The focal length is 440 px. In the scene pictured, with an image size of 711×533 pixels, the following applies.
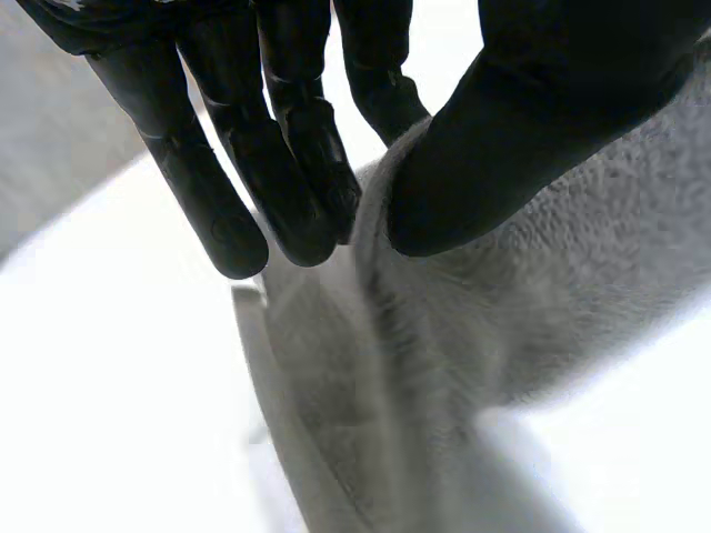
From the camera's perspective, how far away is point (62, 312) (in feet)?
1.606

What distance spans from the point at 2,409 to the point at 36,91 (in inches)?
16.14

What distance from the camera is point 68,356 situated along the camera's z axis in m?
0.443

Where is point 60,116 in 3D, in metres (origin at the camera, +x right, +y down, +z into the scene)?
(-0.409, -0.213, 0.597)

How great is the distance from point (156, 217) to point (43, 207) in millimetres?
212

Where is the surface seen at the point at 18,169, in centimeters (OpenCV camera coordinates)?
(-47.1, -14.1, 60.2)

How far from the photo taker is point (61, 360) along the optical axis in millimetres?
443

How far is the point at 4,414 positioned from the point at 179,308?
7.30 inches

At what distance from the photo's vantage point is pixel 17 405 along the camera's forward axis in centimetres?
41.9

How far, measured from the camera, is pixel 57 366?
1.436ft

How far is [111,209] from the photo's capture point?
61.5 centimetres

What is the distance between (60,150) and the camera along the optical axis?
61.6 centimetres

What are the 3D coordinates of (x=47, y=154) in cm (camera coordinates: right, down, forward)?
(-43.7, -16.3, 61.1)

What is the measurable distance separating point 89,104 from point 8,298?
0.282 m

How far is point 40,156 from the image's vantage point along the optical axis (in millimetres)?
608

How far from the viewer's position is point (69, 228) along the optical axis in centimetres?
61.7

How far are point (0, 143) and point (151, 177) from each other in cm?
18.9
